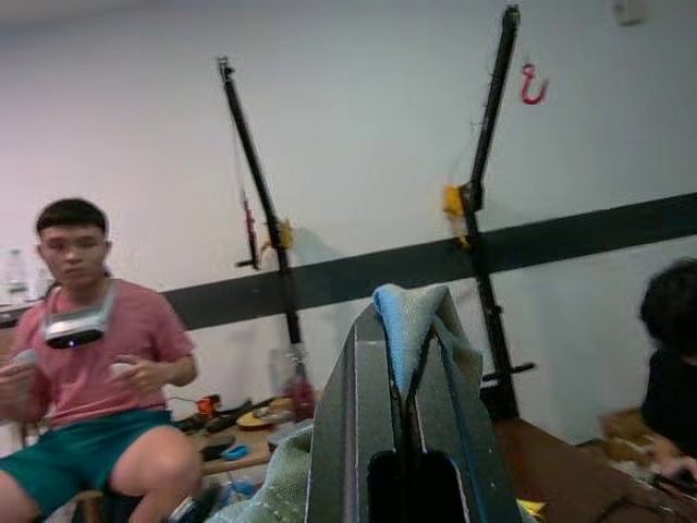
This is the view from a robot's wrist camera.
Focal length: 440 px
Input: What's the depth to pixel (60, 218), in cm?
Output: Estimated at 115.2 centimeters.
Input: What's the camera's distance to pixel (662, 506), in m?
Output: 0.697 meters or so.
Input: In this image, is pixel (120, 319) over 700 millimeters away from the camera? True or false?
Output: true
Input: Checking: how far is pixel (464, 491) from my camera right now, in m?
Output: Somewhere near 0.064 meters.
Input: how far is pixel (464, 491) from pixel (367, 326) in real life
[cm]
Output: It comes to 3.8 centimeters.
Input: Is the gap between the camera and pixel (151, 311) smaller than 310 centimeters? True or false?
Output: true
